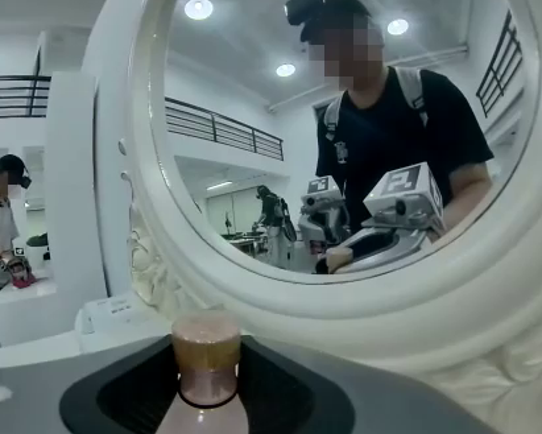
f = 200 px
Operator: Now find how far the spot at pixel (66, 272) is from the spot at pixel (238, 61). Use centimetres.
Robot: 505
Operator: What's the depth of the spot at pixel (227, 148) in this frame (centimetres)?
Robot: 454
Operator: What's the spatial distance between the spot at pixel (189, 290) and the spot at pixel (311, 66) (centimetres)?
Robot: 573
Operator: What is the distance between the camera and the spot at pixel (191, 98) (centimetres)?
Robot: 375
